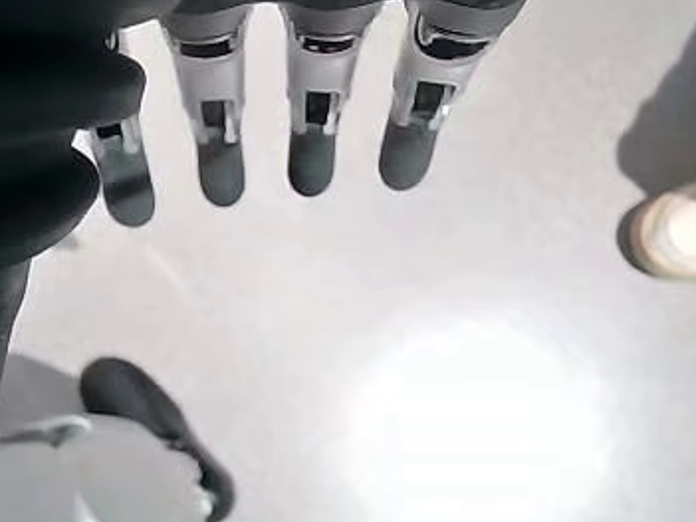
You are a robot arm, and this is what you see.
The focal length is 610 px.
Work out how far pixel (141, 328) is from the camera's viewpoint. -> Its depth is about 62.5 cm.
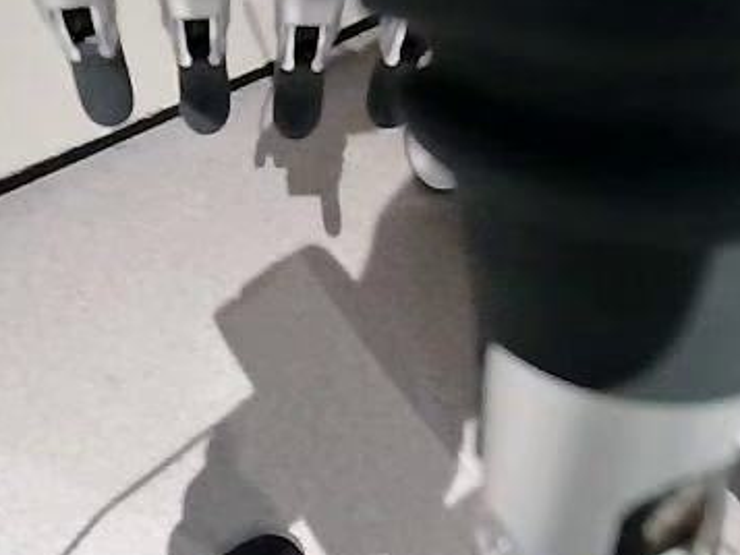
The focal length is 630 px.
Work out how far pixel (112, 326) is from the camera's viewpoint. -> Its depth is about 61.3 cm.
